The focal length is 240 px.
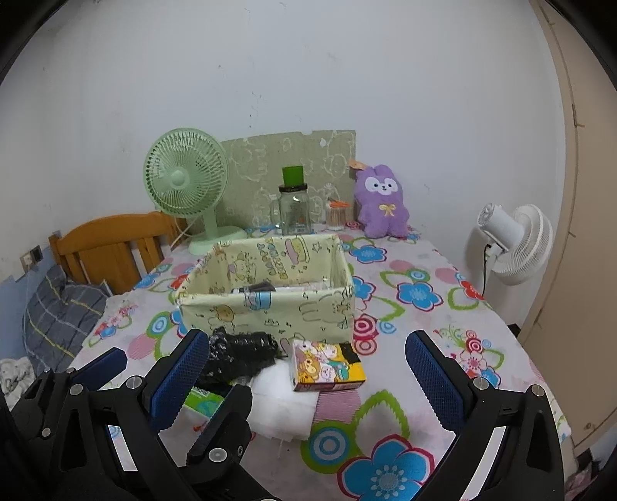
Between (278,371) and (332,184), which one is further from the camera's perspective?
(332,184)

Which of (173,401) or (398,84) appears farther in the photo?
(398,84)

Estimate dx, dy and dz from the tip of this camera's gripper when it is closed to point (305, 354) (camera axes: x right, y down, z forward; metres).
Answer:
(-0.002, 0.050, 0.088)

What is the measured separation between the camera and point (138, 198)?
666 mm

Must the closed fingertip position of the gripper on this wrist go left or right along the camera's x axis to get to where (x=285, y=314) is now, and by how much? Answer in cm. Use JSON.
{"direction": "left", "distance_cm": 2.3}

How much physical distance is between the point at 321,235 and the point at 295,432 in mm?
267

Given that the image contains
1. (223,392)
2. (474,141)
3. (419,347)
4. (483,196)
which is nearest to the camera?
(419,347)

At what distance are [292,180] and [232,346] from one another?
43.1 centimetres

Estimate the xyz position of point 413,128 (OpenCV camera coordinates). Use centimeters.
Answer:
(32.1, -40.8, 57.8)

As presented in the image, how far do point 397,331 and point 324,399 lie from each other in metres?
0.136

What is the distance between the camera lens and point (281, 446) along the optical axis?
0.555 feet

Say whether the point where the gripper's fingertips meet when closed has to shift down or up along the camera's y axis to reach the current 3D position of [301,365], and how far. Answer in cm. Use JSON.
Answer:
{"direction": "down", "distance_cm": 5.6}

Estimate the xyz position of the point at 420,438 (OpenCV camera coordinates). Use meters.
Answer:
(0.105, 0.162, 0.158)

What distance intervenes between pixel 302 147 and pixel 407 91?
37.3 cm

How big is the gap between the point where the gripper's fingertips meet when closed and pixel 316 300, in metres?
0.096

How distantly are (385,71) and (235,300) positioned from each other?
72.6cm

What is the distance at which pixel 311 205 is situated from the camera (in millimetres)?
697

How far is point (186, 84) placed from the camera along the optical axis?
50.4cm

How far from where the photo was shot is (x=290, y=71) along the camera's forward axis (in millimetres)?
508

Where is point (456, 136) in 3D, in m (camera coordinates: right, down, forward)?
(0.485, -0.413, 0.574)

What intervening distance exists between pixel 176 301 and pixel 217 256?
13.0 cm

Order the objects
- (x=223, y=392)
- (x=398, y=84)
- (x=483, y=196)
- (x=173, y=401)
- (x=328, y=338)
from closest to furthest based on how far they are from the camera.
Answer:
(x=173, y=401) < (x=223, y=392) < (x=328, y=338) < (x=398, y=84) < (x=483, y=196)

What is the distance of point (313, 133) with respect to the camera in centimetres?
60.0

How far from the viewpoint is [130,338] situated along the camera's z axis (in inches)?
11.62

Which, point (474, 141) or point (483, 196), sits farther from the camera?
point (483, 196)

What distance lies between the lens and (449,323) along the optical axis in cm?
28.8

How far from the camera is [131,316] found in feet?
1.127
